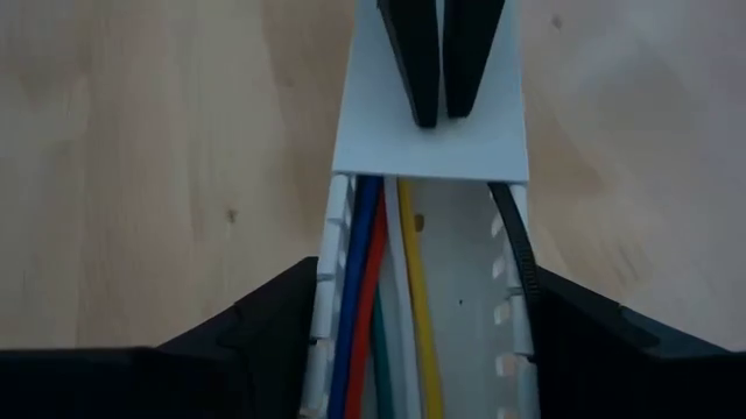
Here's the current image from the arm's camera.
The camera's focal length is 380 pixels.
sideways move to the channel at pixel (464, 332) ... right 1.8 cm
Tool tip up/down in camera frame to the channel at pixel (464, 332) ... down
end effector to the channel at pixel (464, 332) axial ... 0.7 cm
